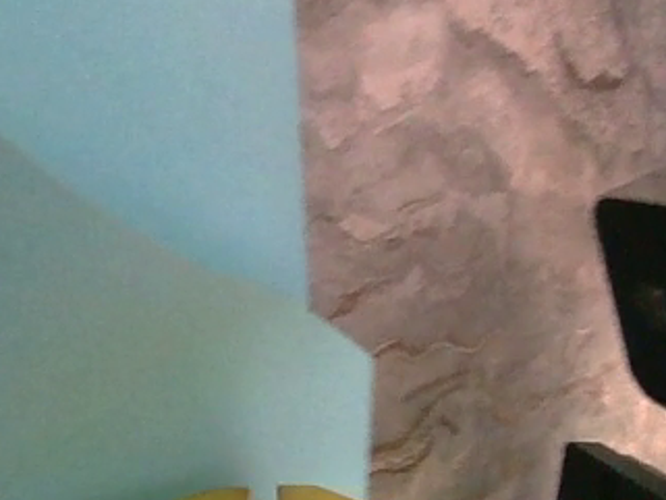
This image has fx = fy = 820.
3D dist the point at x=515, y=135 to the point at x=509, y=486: 8 cm
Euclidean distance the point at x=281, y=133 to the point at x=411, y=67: 3 cm
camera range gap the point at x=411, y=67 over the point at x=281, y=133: 2 cm
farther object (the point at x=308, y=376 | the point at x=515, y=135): the point at x=515, y=135
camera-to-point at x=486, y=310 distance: 16 cm
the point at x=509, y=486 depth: 19 cm
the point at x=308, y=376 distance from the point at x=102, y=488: 3 cm
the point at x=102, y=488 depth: 8 cm
